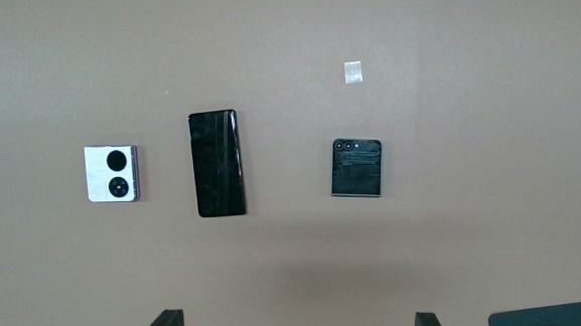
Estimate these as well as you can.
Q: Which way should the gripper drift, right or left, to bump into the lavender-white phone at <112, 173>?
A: Left
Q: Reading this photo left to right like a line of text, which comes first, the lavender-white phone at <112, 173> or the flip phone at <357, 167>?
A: The lavender-white phone
